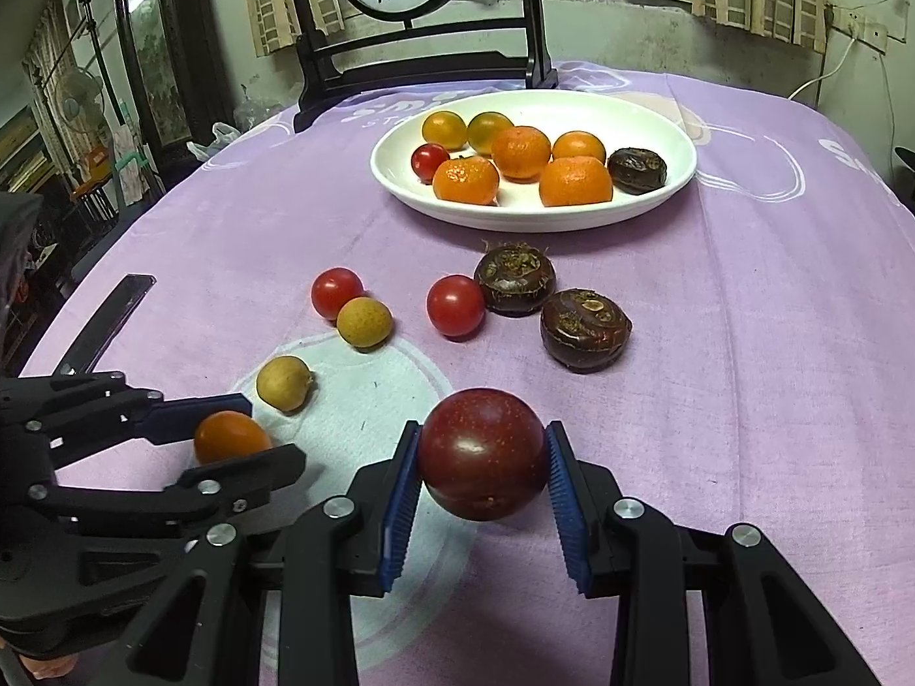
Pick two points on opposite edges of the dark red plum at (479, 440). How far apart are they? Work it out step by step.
Real span ≈ 3.7 cm
Endpoints: (474, 388), (489, 521)
Span in the image = √((489 - 474)² + (521 - 388)²) = 134 px
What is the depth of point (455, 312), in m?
0.189
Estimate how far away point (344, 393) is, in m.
0.186
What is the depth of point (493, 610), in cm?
11.6
